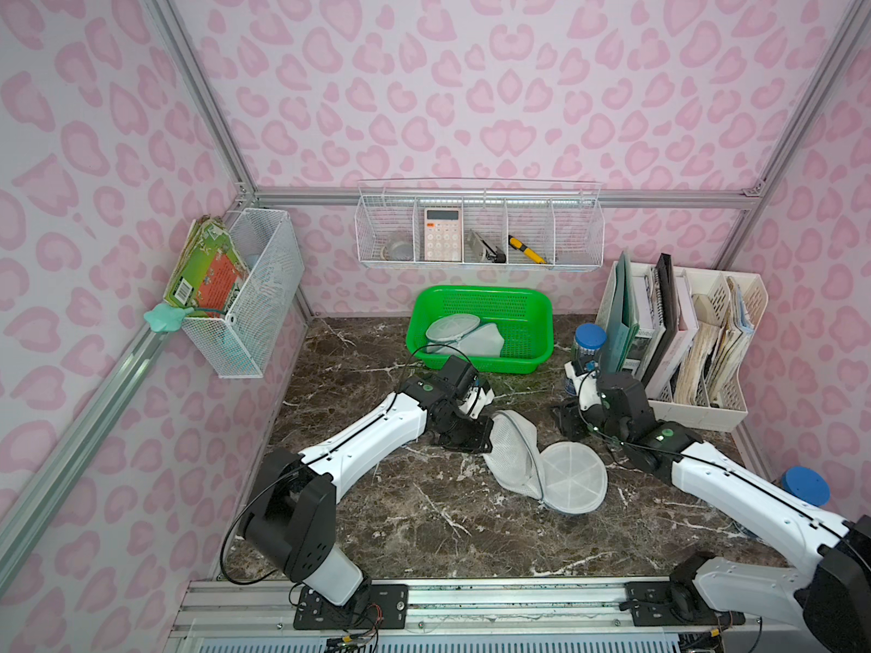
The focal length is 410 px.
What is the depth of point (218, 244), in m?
0.756
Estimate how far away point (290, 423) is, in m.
1.005
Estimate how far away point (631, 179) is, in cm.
96.3
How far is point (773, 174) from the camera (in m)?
0.911
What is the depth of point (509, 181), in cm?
96.9
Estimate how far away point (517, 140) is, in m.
0.896
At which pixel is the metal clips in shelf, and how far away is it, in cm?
(483, 251), 90.9 cm
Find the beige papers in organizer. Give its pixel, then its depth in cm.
(724, 327), 85.2 cm
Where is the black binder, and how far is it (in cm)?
(666, 277), 86.5 cm
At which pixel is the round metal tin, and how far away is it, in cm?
(400, 250), 94.6 cm
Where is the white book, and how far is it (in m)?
(685, 302), 0.890 m
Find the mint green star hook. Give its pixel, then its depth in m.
(163, 318), 0.639 m
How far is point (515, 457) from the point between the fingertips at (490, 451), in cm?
6.5
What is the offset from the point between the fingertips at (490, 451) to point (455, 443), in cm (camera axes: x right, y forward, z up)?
-6.6, -8.6, 3.8
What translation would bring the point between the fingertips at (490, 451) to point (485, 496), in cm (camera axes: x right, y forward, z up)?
-1.1, 5.8, -11.2
